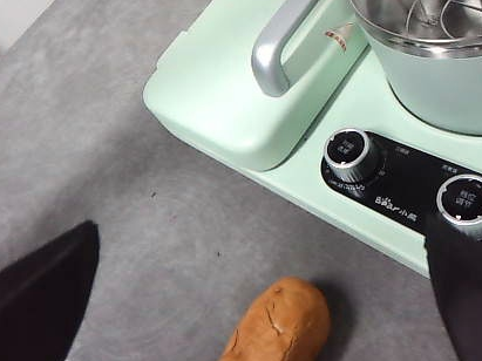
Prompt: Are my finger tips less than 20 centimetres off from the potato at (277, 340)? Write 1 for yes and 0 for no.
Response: 0

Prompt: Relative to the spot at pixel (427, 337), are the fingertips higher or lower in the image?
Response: higher

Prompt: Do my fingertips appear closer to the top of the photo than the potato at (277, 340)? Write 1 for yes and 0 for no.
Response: 1

